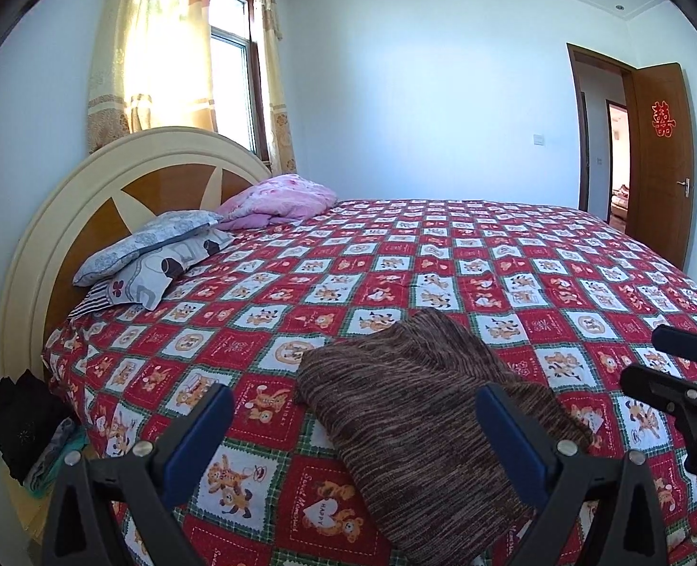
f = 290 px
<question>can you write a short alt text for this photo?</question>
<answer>a bedroom with a large patterned bed seen from behind dark gripper fingers.</answer>
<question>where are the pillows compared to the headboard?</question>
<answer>the pillows are stacked on the bed right next to the headboard.</answer>
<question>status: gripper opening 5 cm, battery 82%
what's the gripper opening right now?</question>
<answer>5 cm</answer>
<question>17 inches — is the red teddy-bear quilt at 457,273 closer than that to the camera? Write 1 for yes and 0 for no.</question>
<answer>0</answer>
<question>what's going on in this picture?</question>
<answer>a robot gripper is in front of a big bed in a bright bedroom, with a teddy-bear patterned cover, some pillows and a folded brown knit item on it.</answer>
